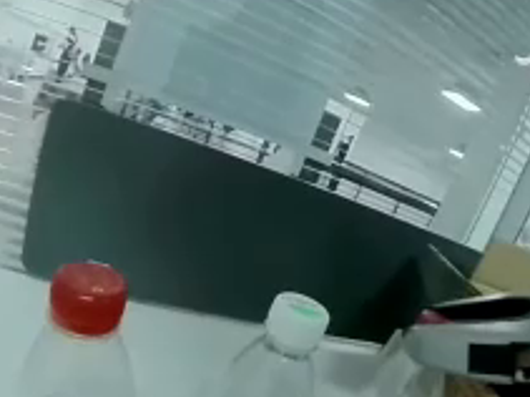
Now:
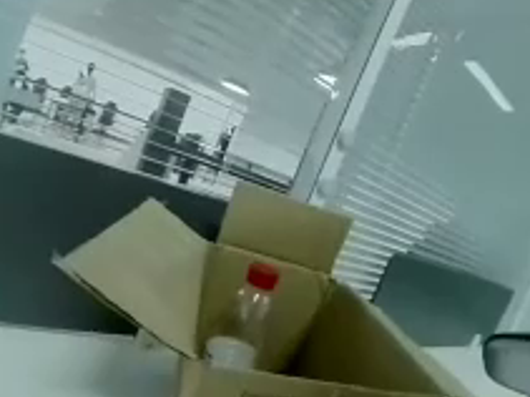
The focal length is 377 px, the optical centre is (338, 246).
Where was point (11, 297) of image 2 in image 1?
hidden
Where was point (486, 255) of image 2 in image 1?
out of view
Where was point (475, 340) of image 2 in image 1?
out of view
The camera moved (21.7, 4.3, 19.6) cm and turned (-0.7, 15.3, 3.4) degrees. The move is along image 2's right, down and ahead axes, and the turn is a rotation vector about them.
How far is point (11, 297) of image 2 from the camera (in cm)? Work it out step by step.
Match in image 1: hidden, so can't triangulate
Estimated depth ≈ 40.5 cm
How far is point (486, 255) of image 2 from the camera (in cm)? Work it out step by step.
Match in image 1: out of view, so can't triangulate
Estimated depth ≈ 120.6 cm
